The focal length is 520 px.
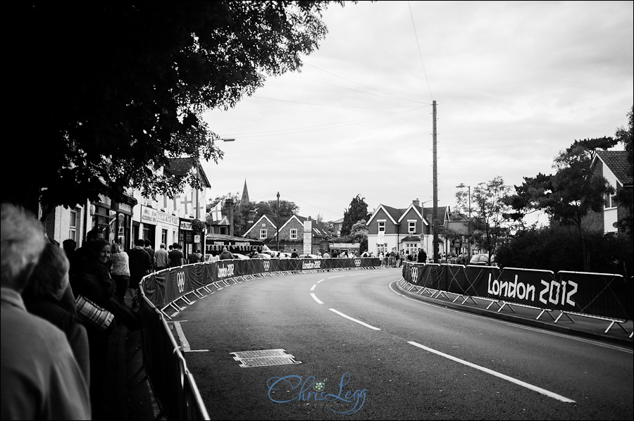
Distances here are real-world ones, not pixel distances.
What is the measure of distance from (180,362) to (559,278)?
10282 millimetres

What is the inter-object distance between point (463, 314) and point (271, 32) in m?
10.0

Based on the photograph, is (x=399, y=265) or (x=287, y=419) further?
(x=399, y=265)

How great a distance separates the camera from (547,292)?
486 inches

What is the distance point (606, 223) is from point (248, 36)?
95.8ft

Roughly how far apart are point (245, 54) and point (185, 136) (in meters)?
1.89

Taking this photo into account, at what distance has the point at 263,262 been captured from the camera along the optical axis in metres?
34.9

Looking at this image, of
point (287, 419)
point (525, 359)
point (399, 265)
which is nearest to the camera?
point (287, 419)

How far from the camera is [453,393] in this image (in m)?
6.16

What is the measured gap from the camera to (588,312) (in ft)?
36.5

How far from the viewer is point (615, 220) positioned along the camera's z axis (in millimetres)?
29406

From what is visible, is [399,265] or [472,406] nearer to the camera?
[472,406]

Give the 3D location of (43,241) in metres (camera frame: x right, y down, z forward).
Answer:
(-1.14, 0.13, 2.17)

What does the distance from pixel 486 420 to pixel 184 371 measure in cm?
311

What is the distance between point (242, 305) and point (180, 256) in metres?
4.26

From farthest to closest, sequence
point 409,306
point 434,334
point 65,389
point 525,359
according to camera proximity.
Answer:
point 409,306, point 434,334, point 525,359, point 65,389

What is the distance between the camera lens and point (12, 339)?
1.71 meters

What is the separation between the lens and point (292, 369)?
7.38m

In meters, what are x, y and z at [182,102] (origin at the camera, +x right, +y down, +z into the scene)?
(-2.12, -1.71, 8.22)

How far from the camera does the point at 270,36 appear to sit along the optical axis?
25.1 ft

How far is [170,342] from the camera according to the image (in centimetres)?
486

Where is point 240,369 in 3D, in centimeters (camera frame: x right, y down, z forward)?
(-109, 228, 741)

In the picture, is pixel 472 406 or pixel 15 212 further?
pixel 472 406
